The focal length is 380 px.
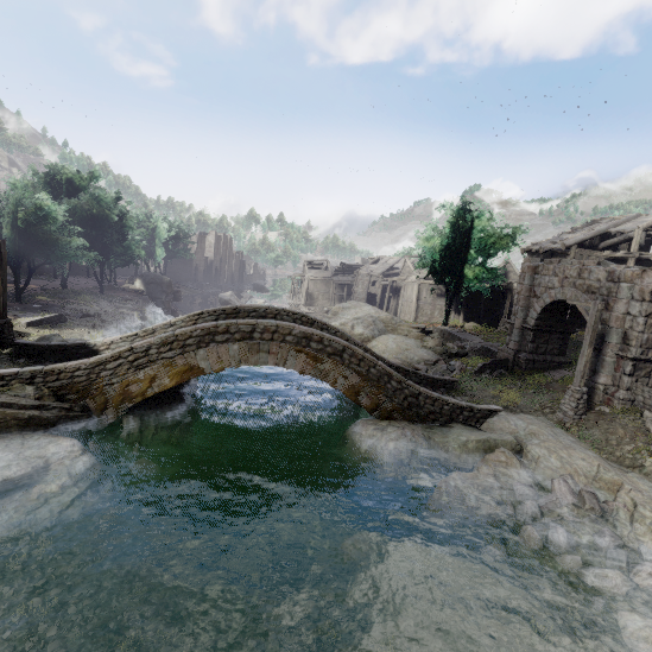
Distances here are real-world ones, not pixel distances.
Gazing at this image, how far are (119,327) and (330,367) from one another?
2188cm

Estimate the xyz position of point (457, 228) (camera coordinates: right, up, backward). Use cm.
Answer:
(1275, 937, -3624)

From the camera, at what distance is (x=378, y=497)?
12231mm

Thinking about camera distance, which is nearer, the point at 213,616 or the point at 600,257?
the point at 213,616

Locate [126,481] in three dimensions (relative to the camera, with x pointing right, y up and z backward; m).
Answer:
(-6.12, -4.79, -11.90)

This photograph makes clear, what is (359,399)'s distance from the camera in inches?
592

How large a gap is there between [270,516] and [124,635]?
14.3 feet

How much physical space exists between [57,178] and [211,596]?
42.5 metres

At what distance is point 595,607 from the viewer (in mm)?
8190

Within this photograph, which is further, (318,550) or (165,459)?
(165,459)

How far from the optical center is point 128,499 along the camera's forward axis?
36.4ft

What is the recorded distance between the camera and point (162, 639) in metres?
7.50

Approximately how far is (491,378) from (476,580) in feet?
43.0

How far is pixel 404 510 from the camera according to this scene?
11.6m

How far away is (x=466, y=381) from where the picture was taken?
821 inches

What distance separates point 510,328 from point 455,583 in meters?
16.7

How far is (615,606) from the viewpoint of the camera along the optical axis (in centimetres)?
815

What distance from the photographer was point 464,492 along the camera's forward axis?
11513 mm

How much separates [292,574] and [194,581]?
7.36 feet

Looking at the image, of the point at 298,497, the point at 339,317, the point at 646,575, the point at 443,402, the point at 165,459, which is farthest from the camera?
the point at 339,317

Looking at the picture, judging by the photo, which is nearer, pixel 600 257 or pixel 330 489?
pixel 330 489

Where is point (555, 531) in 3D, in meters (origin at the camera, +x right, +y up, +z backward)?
(5.97, -5.34, -9.84)

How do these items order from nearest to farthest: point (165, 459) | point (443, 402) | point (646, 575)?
point (646, 575)
point (165, 459)
point (443, 402)
